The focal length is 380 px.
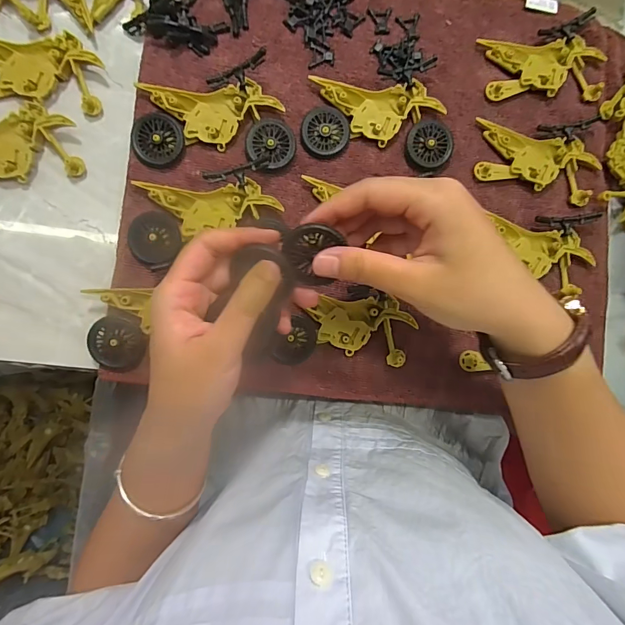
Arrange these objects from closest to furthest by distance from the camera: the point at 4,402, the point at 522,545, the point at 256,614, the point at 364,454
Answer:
the point at 256,614, the point at 522,545, the point at 364,454, the point at 4,402

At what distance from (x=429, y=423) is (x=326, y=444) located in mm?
109

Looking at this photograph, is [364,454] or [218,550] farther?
[364,454]

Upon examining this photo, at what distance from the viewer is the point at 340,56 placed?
0.987 ft

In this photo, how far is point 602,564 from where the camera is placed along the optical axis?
212 mm

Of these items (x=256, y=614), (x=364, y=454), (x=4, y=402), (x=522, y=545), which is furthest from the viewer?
(x=4, y=402)

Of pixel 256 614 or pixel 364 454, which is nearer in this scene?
pixel 256 614

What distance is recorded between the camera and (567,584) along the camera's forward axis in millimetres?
184

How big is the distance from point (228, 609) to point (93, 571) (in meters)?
0.142

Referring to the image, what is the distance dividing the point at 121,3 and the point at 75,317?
241mm

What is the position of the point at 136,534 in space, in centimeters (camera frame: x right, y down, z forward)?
(-11.2, 14.1, 25.1)

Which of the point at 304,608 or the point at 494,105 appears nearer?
the point at 304,608

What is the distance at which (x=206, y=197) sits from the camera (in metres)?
0.286

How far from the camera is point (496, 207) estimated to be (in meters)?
0.310

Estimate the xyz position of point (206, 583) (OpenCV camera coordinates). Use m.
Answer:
(-0.051, 0.132, 0.192)

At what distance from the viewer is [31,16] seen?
0.280m

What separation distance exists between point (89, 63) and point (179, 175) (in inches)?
4.06

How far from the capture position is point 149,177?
11.46 inches

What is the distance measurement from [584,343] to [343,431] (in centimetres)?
18.9

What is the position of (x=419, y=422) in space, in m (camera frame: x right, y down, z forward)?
(0.098, 0.100, 0.350)

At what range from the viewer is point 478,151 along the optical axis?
0.307 m

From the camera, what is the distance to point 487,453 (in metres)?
0.384

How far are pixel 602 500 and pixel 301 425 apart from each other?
0.690 feet
